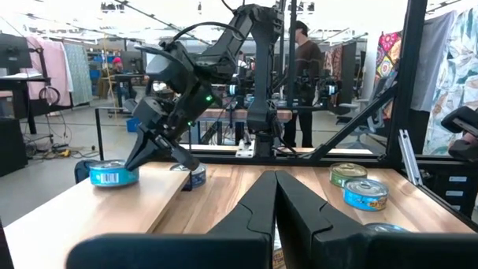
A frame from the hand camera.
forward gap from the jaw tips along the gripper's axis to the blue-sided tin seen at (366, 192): 33 cm.
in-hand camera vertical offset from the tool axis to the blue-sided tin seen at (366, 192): Down by 21 cm.
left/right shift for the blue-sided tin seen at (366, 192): Right by 21 cm.
